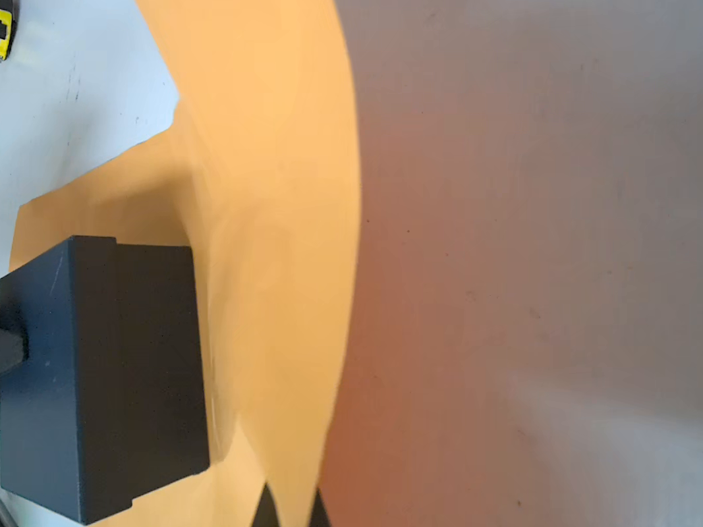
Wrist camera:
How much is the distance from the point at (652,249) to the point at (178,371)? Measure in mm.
213 mm
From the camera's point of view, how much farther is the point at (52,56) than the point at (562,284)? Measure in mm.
257 mm
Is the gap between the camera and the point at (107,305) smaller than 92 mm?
no
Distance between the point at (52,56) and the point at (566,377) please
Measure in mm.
510 mm
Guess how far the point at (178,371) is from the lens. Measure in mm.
236 mm
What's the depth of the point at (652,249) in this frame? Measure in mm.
140 mm
